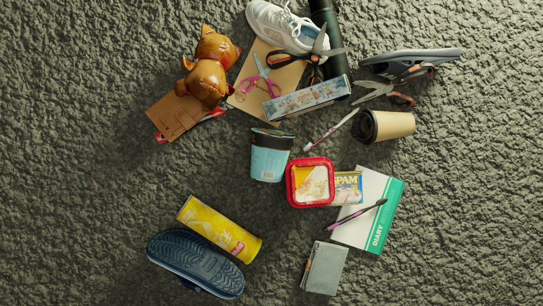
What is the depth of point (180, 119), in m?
0.930
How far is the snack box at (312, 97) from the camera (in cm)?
87.8
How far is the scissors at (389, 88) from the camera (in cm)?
97.5
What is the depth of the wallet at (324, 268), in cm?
101.4
